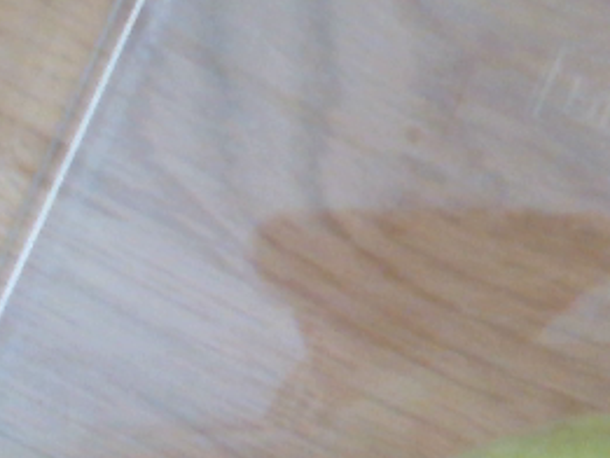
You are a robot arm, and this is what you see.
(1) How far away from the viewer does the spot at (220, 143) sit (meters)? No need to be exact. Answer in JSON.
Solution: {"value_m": 0.19}
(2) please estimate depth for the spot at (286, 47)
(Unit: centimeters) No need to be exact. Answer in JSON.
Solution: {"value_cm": 19}
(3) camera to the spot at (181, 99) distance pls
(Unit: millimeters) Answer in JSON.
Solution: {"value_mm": 192}
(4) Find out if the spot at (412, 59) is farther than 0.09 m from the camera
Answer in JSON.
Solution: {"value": true}
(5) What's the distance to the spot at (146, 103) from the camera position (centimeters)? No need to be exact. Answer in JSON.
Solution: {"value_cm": 19}
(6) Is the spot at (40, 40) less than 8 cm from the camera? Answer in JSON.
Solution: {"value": false}
